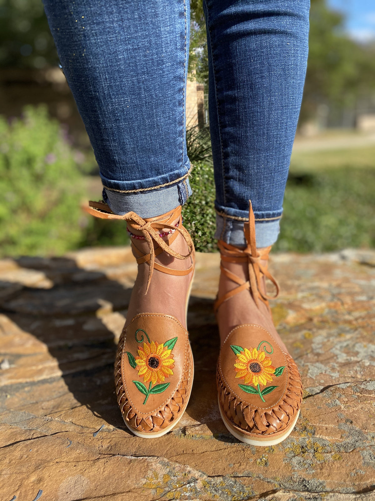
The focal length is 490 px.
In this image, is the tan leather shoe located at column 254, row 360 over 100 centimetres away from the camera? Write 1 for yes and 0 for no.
0
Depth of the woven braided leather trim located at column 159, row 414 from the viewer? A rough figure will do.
54 centimetres
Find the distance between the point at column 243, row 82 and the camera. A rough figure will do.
55 centimetres
